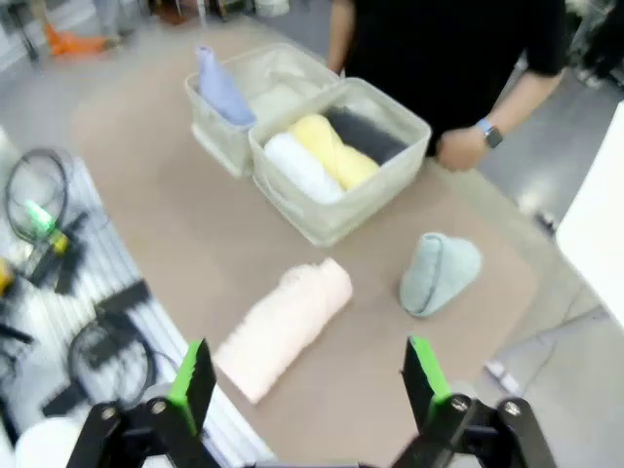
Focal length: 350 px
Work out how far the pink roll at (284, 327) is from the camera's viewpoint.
49.5 centimeters
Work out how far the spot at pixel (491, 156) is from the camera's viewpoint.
201.0 centimeters
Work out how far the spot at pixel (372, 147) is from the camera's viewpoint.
66.8 centimeters
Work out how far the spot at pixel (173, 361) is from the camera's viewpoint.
66.4 centimeters
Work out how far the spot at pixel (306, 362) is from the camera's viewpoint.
54.5 centimeters
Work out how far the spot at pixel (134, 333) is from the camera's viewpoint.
66.6 centimeters
